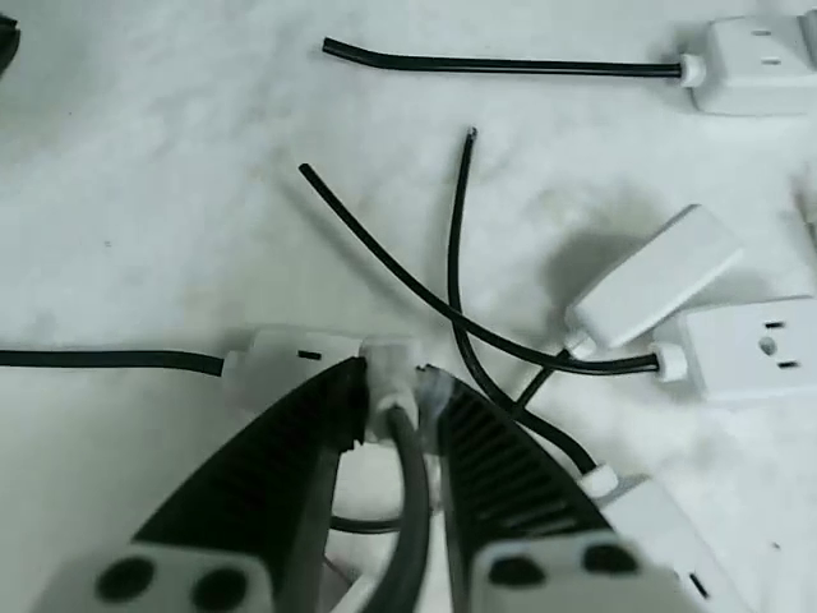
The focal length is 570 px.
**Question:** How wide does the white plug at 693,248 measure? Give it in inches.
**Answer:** Somewhere near 0.8 in.

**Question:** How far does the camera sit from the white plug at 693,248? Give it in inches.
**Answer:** It's about 6.5 in away.

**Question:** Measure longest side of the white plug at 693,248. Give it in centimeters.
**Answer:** 5.6 cm or so.

